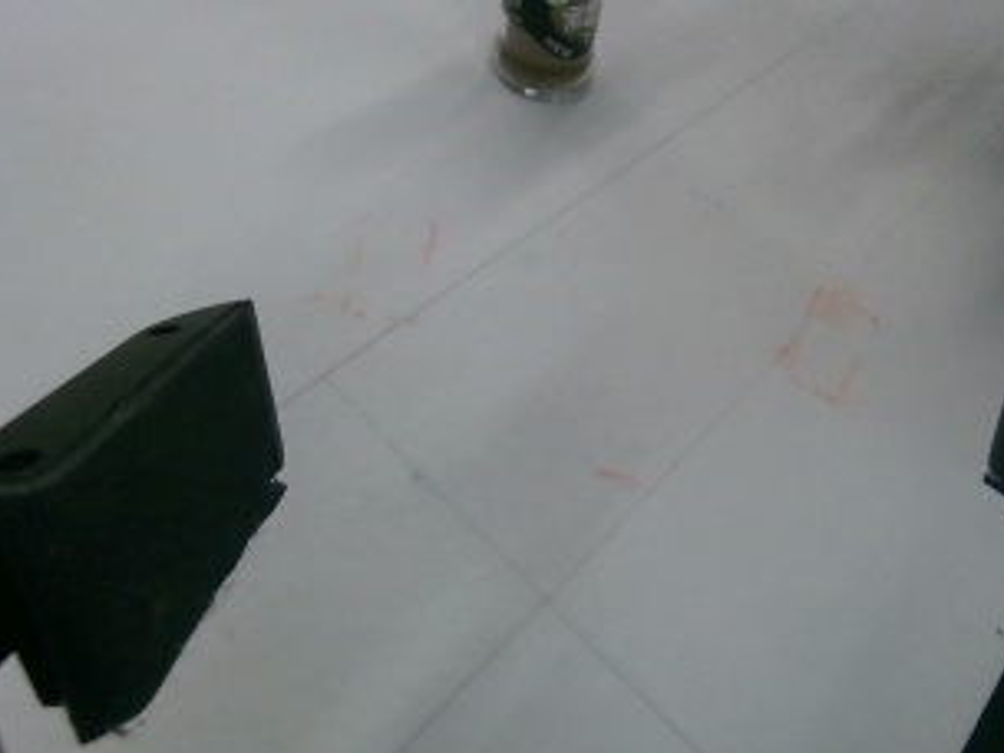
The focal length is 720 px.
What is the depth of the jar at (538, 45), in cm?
27.6
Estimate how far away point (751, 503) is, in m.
0.217
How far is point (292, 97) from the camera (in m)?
0.263
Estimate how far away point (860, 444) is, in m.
0.235
